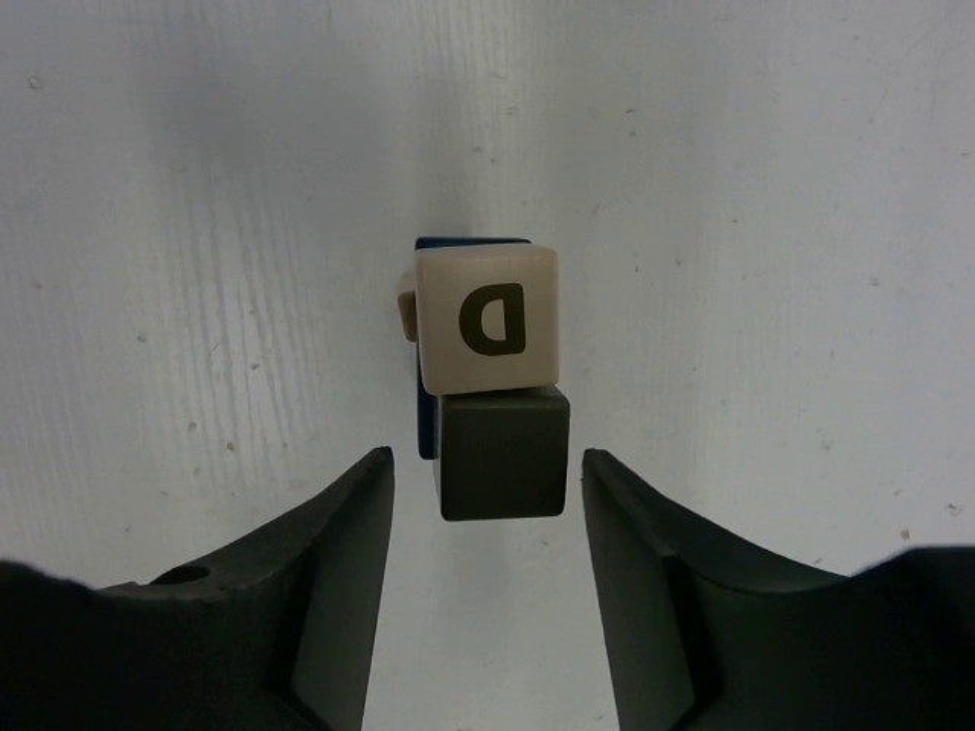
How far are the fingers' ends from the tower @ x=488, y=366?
1.0 inches
